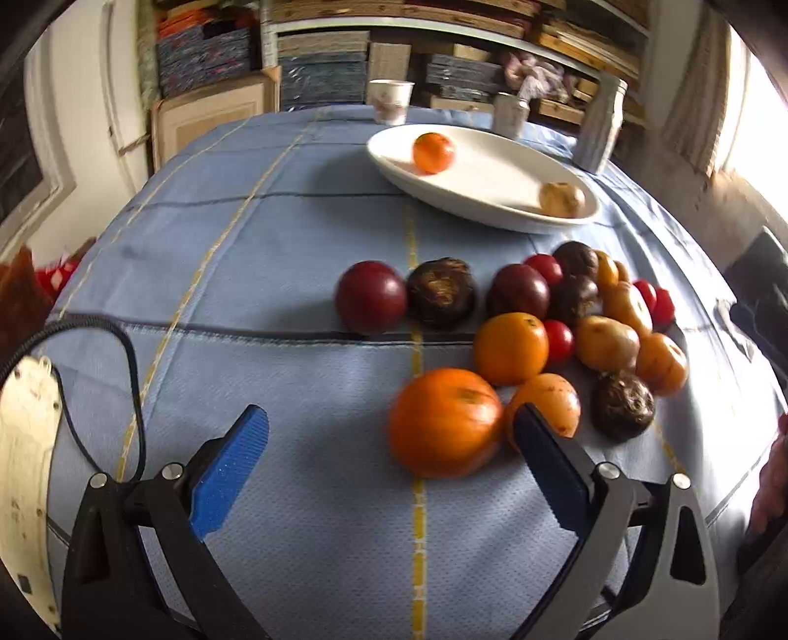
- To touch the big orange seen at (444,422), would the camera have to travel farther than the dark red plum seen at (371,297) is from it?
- no
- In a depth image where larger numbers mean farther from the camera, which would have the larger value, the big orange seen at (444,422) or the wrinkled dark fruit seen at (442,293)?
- the wrinkled dark fruit
